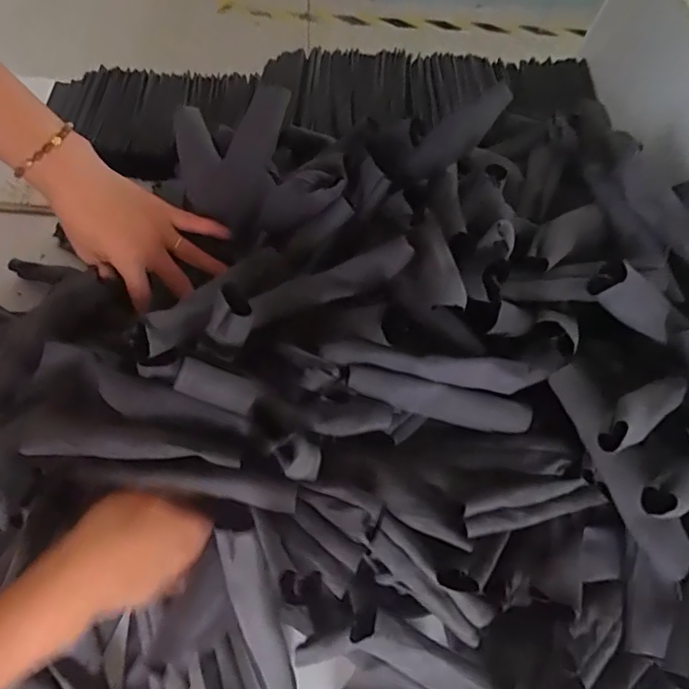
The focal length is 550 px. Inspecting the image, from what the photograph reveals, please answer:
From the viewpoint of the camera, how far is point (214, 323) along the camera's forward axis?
1.205 feet

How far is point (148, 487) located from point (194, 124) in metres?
0.343

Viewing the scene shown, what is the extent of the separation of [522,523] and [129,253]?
1.215ft

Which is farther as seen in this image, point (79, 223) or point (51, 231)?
point (51, 231)

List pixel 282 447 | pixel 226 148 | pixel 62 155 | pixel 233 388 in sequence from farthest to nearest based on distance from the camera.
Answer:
pixel 226 148
pixel 62 155
pixel 233 388
pixel 282 447

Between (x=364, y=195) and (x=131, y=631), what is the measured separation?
40.7 centimetres

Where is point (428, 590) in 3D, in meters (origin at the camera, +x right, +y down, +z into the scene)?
(0.058, 0.172, 0.397)

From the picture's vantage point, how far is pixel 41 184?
41.8 centimetres

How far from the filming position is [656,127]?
2.203ft

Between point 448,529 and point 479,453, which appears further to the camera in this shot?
point 479,453

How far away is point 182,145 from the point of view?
0.538 metres

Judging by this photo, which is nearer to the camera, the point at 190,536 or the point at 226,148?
the point at 190,536

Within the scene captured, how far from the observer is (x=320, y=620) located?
0.474 meters

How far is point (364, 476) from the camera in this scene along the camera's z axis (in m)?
0.399

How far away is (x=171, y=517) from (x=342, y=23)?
2490 mm

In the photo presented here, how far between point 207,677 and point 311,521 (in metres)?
0.186

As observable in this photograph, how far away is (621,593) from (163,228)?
0.453 metres

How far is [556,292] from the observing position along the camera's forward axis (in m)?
0.441

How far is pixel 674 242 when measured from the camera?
504 mm

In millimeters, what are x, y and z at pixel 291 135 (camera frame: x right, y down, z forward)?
(-62, -242, 626)

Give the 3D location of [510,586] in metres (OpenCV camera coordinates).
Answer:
(0.117, 0.172, 0.408)

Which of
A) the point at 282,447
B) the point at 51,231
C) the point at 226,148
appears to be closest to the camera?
the point at 282,447

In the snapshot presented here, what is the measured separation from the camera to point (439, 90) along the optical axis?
2.125 feet
